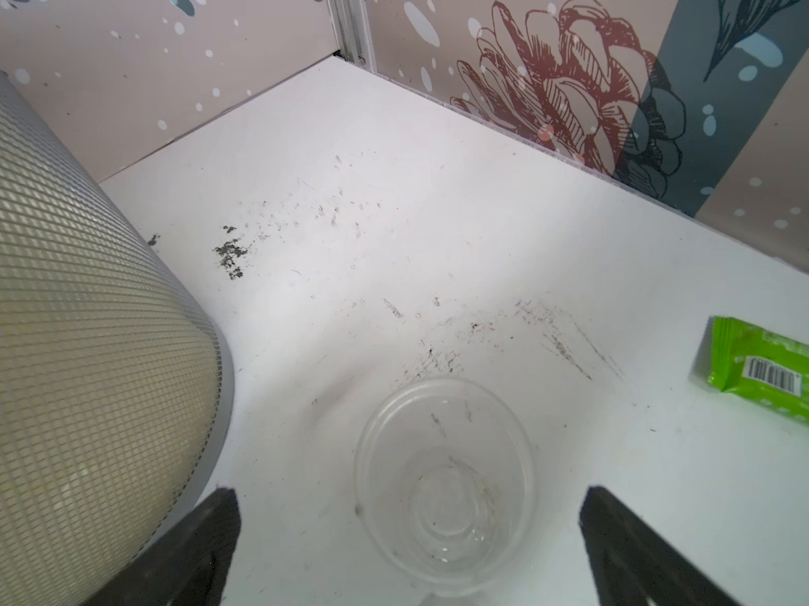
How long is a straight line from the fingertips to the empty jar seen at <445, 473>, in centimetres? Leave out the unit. 11.9
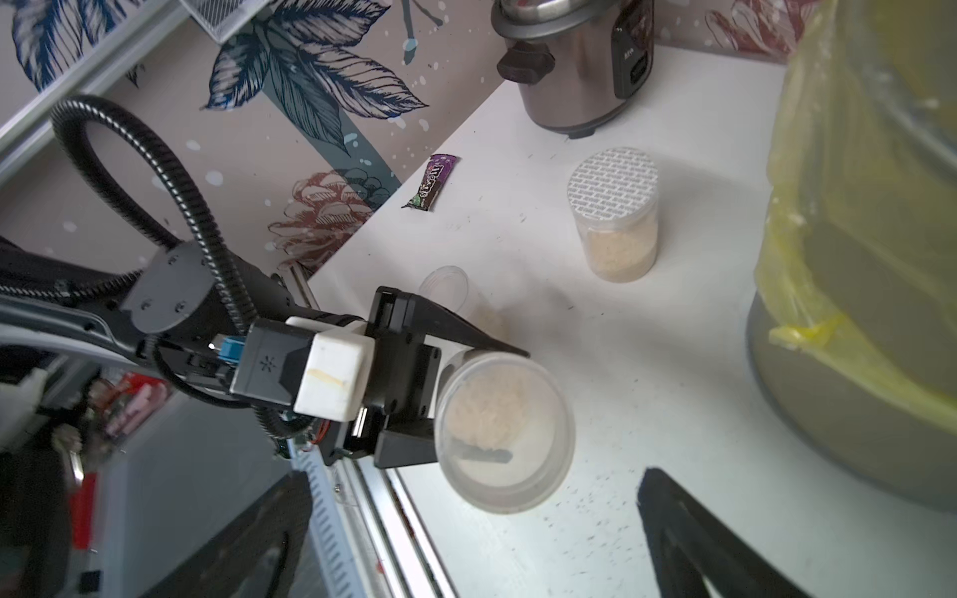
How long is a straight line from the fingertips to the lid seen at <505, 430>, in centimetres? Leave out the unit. 3.7
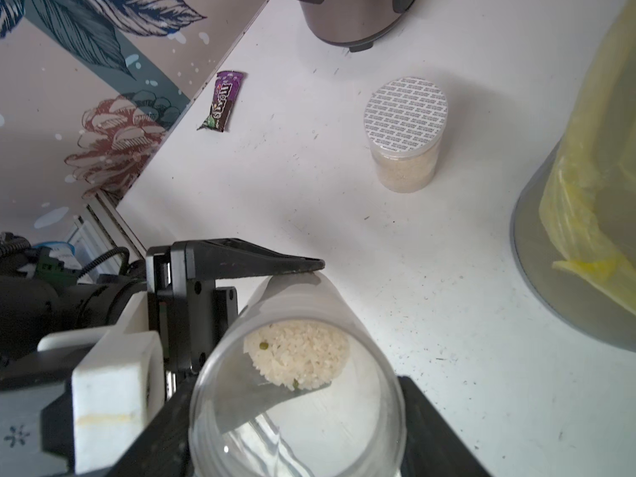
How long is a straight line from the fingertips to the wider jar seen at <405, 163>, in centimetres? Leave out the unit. 27.9
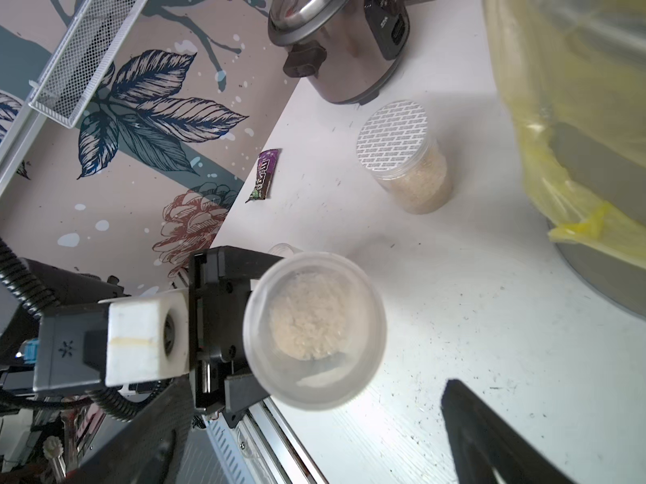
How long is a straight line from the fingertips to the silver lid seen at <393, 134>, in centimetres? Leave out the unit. 27.0
